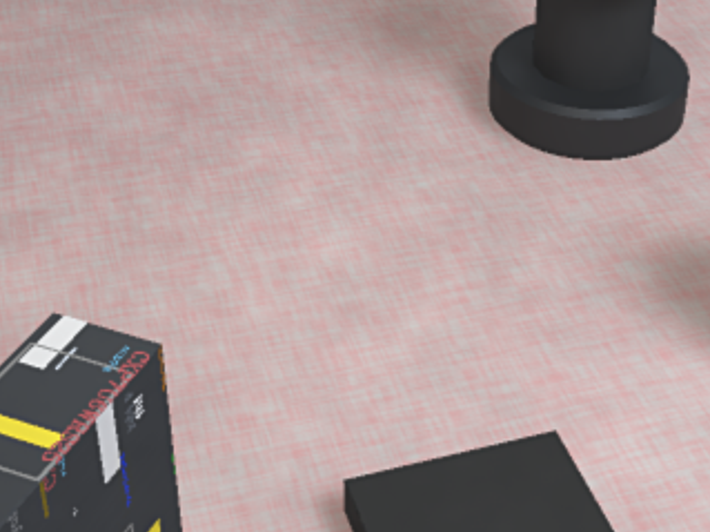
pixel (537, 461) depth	66.4 cm
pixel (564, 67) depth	88.6 cm
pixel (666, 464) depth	68.9 cm
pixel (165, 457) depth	50.6 cm
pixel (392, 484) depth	65.6 cm
